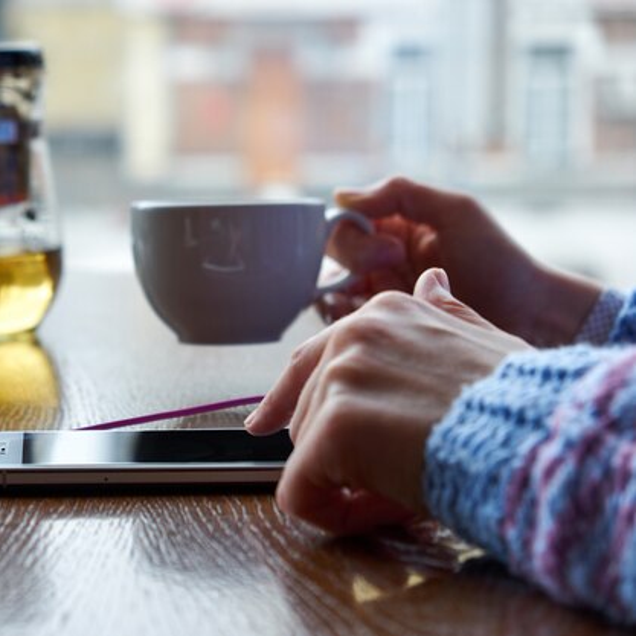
Judging from the image, the white ceramic mug is about 11.6cm long.
From the viewpoint of this photo, the smartphone is 75.6cm away.
